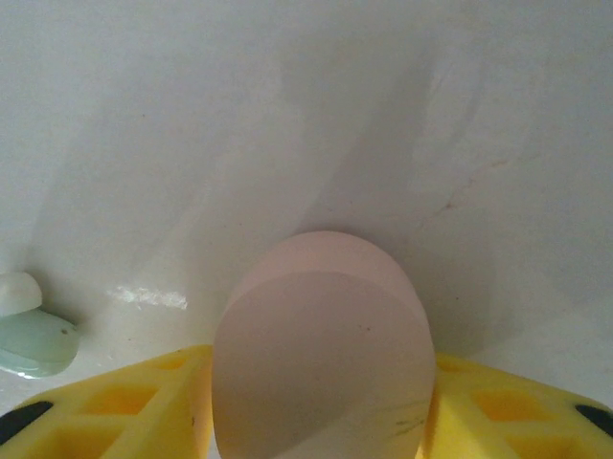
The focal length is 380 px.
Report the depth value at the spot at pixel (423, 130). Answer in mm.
72 millimeters
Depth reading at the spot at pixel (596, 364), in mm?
87 millimeters
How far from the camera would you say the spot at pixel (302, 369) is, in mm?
67 millimeters
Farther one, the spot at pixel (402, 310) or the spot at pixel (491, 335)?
The spot at pixel (491, 335)
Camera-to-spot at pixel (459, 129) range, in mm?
72 millimeters
